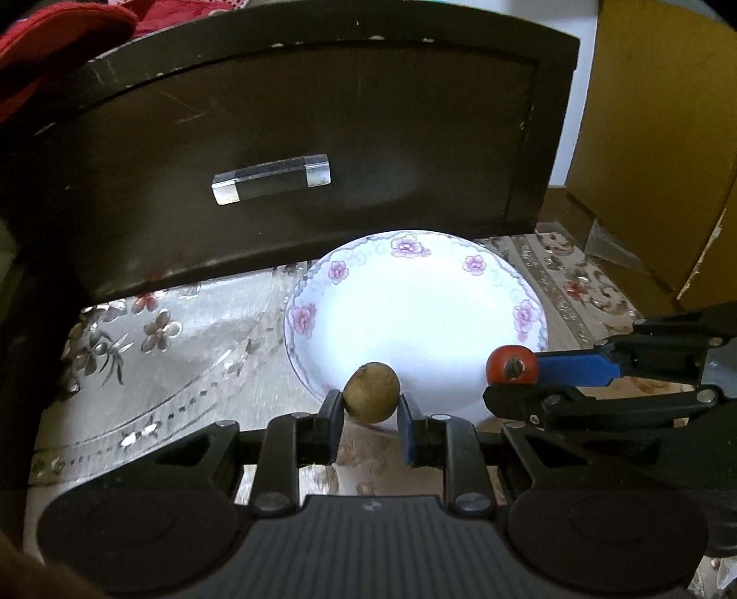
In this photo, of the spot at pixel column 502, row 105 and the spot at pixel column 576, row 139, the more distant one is the spot at pixel column 576, row 139.
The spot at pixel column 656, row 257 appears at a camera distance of 53.1 centimetres.
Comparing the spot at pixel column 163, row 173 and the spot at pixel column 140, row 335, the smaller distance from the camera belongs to the spot at pixel column 163, row 173.
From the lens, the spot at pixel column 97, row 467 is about 17.3 centimetres away.
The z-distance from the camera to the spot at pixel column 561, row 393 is 11.8 centimetres.
